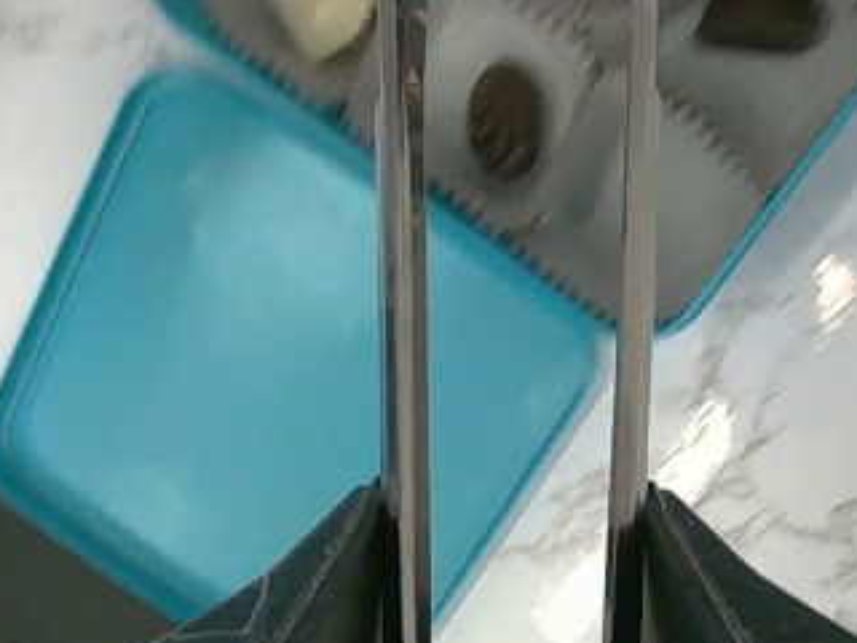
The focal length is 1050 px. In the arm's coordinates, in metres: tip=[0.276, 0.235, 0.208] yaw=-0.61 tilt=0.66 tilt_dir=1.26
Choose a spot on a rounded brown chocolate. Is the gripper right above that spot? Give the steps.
Rounded brown chocolate: pixel (504, 108)
Spot straight below the gripper: (643, 299)
Gap right in the picture ≈ -0.045 m
Gap up in the picture ≈ 0.056 m
Picture right, in the arm's axes = (cos(yaw), sin(yaw)) = (cos(-0.61), sin(-0.61)) = (0.820, -0.573)
Picture up, in the arm's axes = (-sin(yaw), cos(yaw)) = (0.573, 0.820)
Move = gap right × picture right + gap up × picture up = -0.045 × (0.820, -0.573) + 0.056 × (0.573, 0.820) = (-0.005, 0.072) m
New position = tip + move = (0.276, 0.235) + (-0.005, 0.072) = (0.271, 0.307) m
Distance to move = √((-0.005)² + 0.072²) = 0.072 m
Lined up (within 0.02 m)? 0.072 ≥ 0.02, so no
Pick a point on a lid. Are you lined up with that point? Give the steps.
Lid: pixel (188, 403)
Spot straight below the gripper: (643, 299)
Gap right in the picture ≈ -0.172 m
Gap up in the picture ≈ -0.049 m
Picture right, in the arm's axes = (cos(yaw), sin(yaw)) = (cos(-0.61), sin(-0.61)) = (0.820, -0.573)
Picture up, in the arm's axes = (-sin(yaw), cos(yaw)) = (0.573, 0.820)
Move = gap right × picture right + gap up × picture up = -0.172 × (0.820, -0.573) + (-0.049) × (0.573, 0.820) = (-0.169, 0.058) m
New position = tip + move = (0.276, 0.235) + (-0.169, 0.058) = (0.107, 0.293) m
Distance to move = √((-0.169)² + 0.058²) = 0.179 m
Lined up (within 0.02 m)? 0.179 ≥ 0.02, so no
